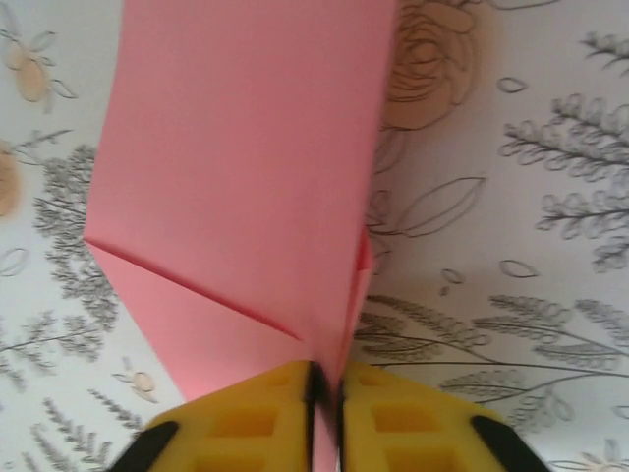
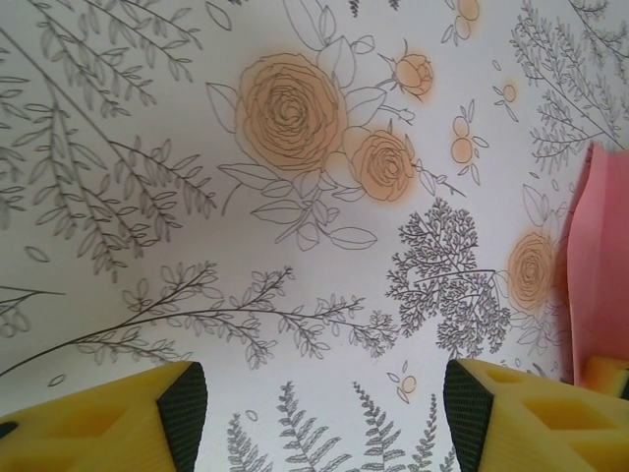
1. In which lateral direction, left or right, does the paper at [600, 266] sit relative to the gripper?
Right, judging by the image.
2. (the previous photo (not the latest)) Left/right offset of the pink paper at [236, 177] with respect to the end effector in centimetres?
Approximately 2.3 cm to the left.
